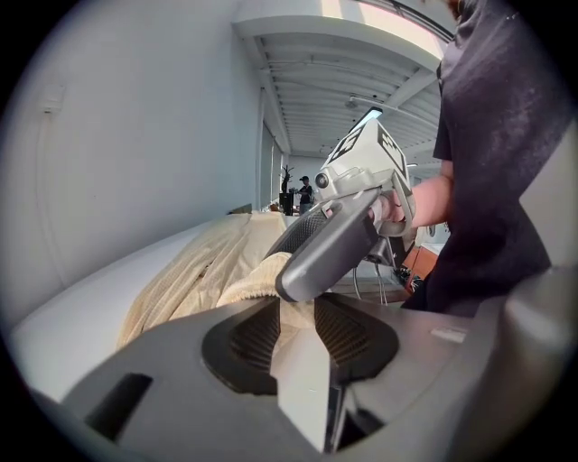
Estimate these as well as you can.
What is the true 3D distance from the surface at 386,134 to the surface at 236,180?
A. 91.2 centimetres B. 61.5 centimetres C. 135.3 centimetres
C. 135.3 centimetres
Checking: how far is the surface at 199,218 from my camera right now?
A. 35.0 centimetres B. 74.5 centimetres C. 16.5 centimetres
B. 74.5 centimetres
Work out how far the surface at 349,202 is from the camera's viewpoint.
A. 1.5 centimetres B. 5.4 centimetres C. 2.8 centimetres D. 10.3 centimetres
D. 10.3 centimetres
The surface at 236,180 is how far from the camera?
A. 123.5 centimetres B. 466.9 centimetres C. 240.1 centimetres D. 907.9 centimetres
A. 123.5 centimetres
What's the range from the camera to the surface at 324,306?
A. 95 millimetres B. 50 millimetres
A. 95 millimetres
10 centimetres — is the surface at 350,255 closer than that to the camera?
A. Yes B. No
A. Yes
